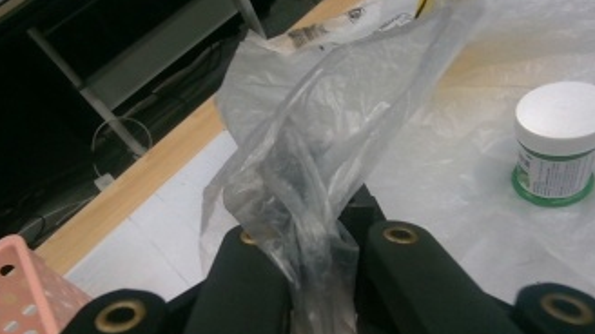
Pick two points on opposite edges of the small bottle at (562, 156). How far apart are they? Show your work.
Real size ≈ 6.5 cm
Edge pixels: (560, 205), (567, 81)
Size in pixels = √((567 − 560)² + (205 − 81)²) = 124 px
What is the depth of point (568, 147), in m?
0.182
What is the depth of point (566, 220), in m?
0.209
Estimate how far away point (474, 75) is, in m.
0.299
